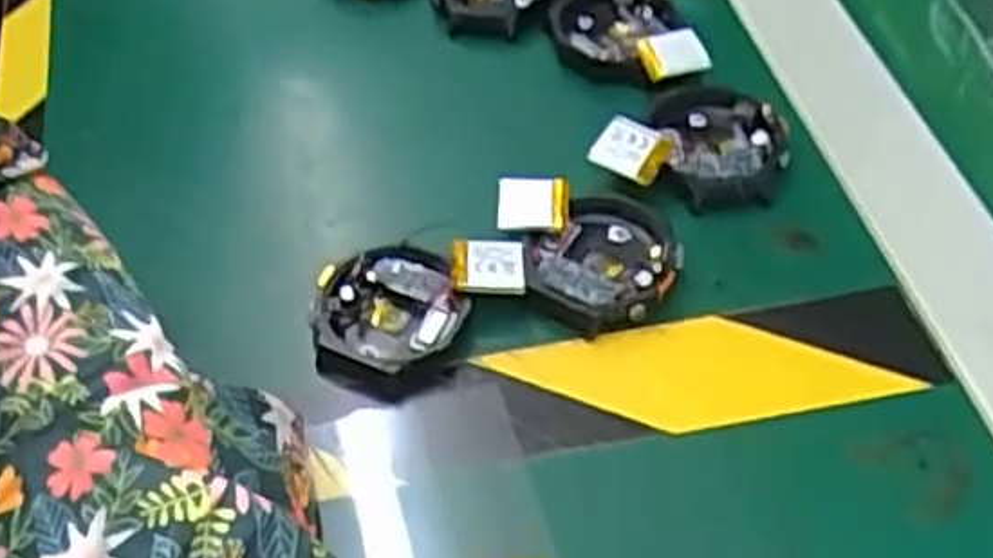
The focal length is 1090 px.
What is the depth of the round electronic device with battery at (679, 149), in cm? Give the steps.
Opposite edges: (588, 152), (790, 152)
Actual span ≈ 7.1 cm
Apparent span = 790 − 588 = 202 px
Distance = focal length × actual span / apparent span = 1090 × 7.1 / 202 = 38.3 cm
